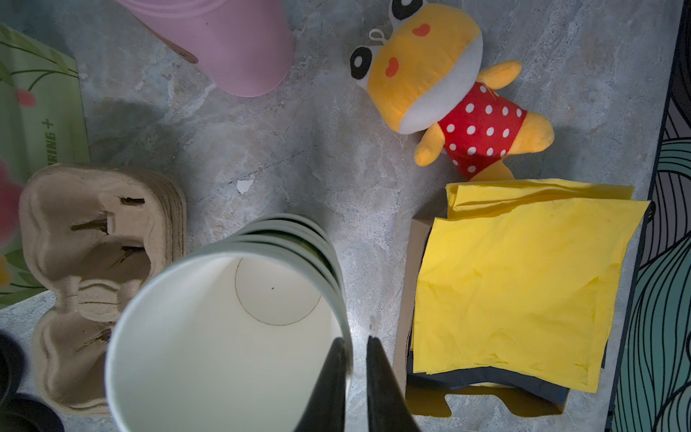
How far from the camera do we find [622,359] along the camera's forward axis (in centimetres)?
37.9

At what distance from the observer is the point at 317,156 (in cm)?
29.1

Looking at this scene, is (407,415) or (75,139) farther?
(75,139)

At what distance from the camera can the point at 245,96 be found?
0.269 metres

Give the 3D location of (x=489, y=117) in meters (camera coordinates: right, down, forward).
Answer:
(0.134, -0.089, 0.244)

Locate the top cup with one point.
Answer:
(225, 336)

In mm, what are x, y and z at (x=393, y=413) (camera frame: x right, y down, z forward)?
(10, 52, 67)

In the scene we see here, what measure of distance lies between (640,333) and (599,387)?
3.98 inches

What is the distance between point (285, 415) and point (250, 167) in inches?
9.27

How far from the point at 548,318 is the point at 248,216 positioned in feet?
1.199

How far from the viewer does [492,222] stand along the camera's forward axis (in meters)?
0.223

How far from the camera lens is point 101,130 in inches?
10.30

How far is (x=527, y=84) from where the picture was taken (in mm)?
311

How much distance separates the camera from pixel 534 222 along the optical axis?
241mm

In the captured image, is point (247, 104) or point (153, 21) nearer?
point (153, 21)

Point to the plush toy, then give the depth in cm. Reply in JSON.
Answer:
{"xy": [441, 93], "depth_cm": 22.7}

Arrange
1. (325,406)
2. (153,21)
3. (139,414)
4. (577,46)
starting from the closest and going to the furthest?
1. (325,406)
2. (139,414)
3. (153,21)
4. (577,46)

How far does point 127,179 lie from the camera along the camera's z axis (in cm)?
19.6

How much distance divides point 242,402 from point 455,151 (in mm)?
265
